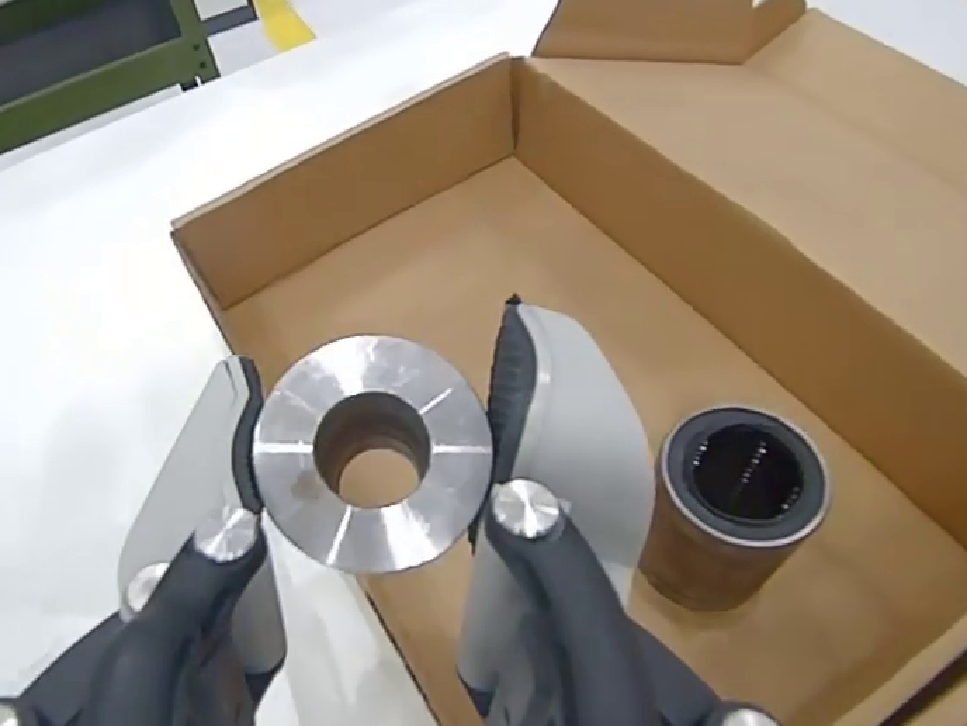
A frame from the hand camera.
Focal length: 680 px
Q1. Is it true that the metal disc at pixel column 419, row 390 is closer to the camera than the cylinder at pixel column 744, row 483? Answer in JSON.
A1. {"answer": "yes"}

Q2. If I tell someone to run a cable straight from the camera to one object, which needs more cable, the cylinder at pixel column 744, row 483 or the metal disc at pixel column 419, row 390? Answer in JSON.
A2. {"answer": "the cylinder"}

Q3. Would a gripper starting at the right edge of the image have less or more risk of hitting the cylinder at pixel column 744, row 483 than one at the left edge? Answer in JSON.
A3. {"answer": "more"}

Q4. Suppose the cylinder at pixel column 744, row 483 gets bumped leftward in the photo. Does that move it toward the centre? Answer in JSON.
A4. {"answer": "yes"}

